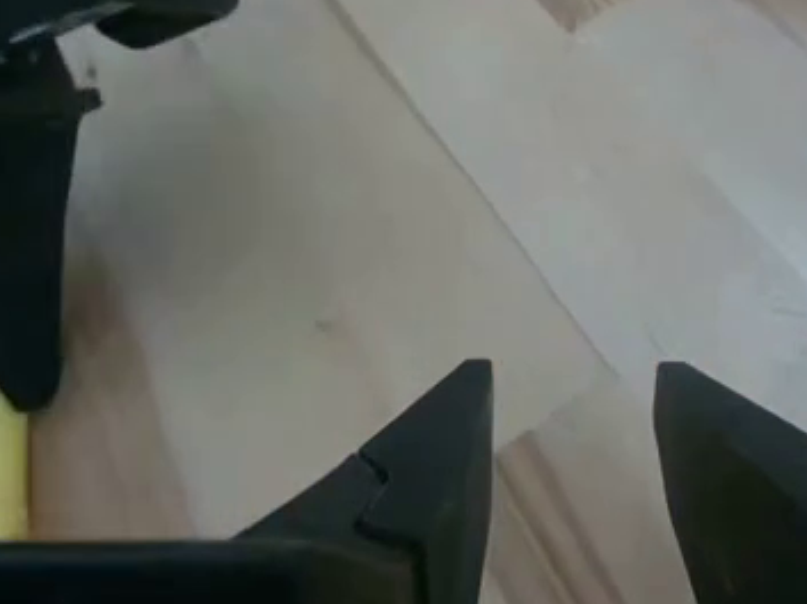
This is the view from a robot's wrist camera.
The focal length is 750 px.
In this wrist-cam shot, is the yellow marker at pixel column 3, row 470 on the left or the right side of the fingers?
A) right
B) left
B
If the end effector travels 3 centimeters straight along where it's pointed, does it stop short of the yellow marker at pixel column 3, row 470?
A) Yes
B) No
A
